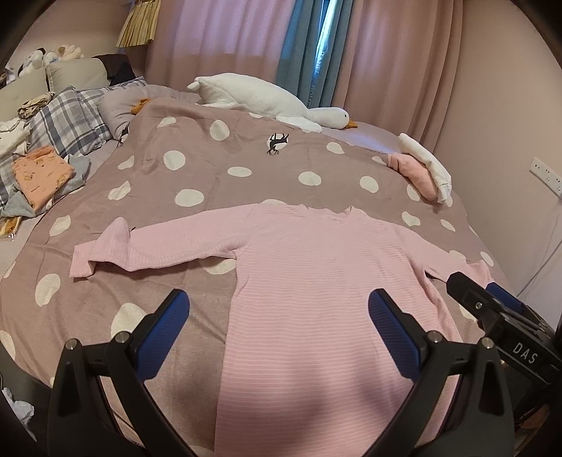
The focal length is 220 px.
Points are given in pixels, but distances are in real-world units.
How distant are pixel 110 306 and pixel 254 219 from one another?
1.004 ft

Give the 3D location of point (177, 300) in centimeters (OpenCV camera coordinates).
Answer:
(-5.3, 3.6, 9.6)

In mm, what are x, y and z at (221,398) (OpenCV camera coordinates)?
(-64, 177, 169)

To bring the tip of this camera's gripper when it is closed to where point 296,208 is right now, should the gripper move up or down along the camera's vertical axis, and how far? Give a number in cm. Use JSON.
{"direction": "up", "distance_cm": 8.1}

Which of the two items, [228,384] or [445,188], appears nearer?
[228,384]

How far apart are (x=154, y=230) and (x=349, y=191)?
0.514 metres

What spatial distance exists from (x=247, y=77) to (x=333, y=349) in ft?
3.043

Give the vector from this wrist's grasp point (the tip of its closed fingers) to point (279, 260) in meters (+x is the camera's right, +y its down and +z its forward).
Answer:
(-0.004, 0.015, 0.217)

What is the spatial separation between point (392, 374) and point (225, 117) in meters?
0.783

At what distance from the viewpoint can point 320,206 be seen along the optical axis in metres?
0.515

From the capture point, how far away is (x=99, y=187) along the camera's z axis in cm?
41.5

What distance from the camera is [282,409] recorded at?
0.171 meters

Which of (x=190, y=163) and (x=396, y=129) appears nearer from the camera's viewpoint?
(x=190, y=163)

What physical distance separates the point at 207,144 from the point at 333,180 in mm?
404

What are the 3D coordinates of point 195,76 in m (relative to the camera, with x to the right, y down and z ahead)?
(-0.618, -1.088, 1.152)

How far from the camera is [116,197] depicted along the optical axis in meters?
0.398

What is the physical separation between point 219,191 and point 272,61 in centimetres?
119.7

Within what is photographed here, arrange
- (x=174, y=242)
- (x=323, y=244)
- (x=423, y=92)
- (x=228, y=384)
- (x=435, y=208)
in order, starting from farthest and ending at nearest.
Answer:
1. (x=423, y=92)
2. (x=435, y=208)
3. (x=323, y=244)
4. (x=174, y=242)
5. (x=228, y=384)

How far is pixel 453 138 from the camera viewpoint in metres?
1.133

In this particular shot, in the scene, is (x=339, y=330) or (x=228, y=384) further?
(x=339, y=330)

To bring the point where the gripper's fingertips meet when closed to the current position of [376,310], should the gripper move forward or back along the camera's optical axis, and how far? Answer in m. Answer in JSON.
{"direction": "back", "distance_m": 0.030}

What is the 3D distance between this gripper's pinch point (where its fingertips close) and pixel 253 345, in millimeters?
145

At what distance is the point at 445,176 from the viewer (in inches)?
23.32

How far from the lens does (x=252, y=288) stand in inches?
11.66

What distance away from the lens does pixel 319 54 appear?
1040 millimetres

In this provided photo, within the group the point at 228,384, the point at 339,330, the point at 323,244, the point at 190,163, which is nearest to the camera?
the point at 228,384

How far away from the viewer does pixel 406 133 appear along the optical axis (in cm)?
130.9
